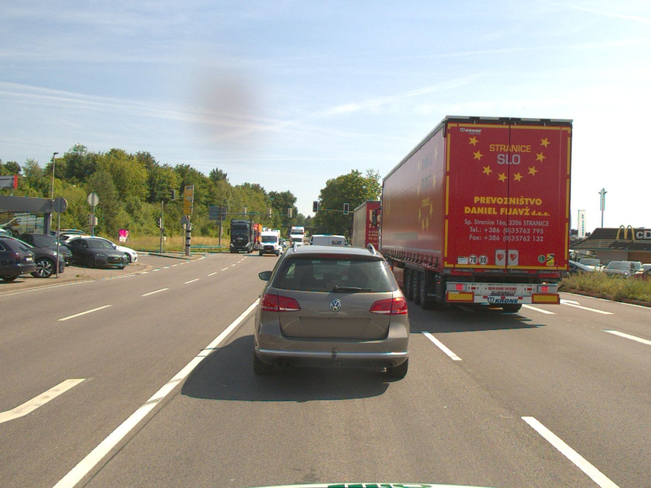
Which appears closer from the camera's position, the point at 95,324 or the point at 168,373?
the point at 168,373

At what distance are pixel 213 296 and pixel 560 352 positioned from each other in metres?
11.4

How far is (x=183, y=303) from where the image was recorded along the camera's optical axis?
16.7m

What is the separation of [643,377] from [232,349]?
17.4ft

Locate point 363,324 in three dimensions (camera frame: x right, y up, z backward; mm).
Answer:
(381, -762, -6541)

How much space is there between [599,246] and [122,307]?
4830 centimetres

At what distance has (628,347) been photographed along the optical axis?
33.4 feet

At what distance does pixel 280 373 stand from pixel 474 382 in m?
2.18

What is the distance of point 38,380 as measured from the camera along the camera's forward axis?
7.36 meters

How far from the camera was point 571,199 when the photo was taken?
1290 centimetres

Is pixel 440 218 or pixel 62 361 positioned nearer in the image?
pixel 62 361

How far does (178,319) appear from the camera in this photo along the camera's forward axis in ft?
43.5

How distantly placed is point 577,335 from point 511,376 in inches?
175

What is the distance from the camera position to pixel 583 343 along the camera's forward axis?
1057 centimetres

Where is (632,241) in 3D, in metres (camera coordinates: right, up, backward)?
(25.76, 0.19, -54.32)

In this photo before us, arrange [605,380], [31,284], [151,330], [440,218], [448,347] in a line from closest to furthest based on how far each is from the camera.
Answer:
[605,380] → [448,347] → [151,330] → [440,218] → [31,284]

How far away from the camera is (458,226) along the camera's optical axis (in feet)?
42.3

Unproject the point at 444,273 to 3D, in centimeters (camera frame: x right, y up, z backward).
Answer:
(237, -55, -1300)

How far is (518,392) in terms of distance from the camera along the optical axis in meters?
6.88

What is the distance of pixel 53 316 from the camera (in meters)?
13.8

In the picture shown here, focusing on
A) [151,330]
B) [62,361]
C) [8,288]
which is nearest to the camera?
[62,361]

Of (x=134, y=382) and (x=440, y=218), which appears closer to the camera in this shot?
(x=134, y=382)

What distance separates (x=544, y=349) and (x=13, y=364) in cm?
733
